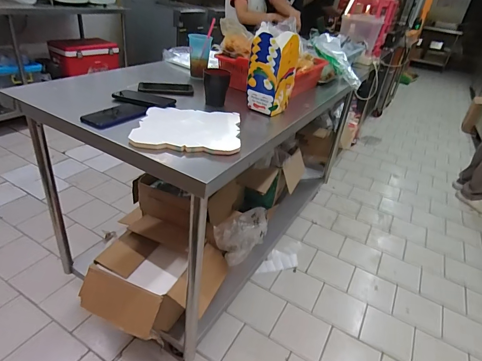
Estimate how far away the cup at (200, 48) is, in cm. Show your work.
Opposite edges: (212, 18), (202, 78)
Real size ≈ 22.6 cm
Apparent size = sqrt((212 - 202)^2 + (78 - 18)^2) = 61 px
Focal length ≈ 320 px
Distance from the camera = focal length * real size / apparent size = 320 * 22.6 / 61 = 118.6 cm
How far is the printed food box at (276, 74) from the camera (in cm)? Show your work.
Opposite edges: (279, 24), (262, 114)
Real size ≈ 26.4 cm
Apparent size = sqrt((279 - 262)^2 + (114 - 24)^2) = 92 px
Distance from the camera = focal length * real size / apparent size = 320 * 26.4 / 92 = 91.8 cm
